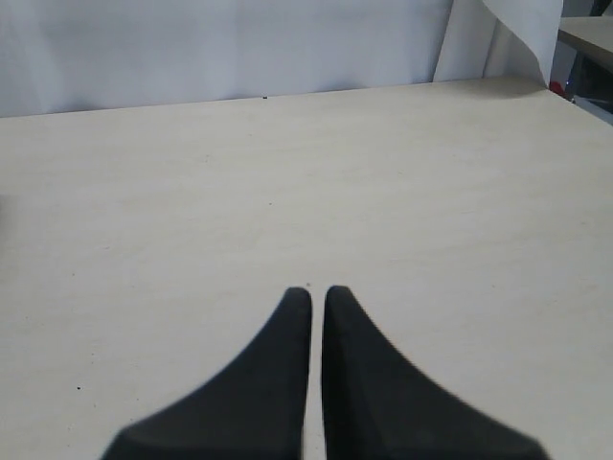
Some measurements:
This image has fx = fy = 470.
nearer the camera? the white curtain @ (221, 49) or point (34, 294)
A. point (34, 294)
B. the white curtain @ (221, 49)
A. point (34, 294)
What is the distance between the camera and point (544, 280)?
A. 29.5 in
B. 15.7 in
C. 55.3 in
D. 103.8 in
B. 15.7 in
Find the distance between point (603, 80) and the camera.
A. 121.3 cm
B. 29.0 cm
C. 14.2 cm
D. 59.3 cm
A. 121.3 cm
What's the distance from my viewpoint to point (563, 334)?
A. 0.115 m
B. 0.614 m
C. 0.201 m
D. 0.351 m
D. 0.351 m
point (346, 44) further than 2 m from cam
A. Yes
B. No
B. No
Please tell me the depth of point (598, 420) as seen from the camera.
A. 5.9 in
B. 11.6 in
B. 11.6 in
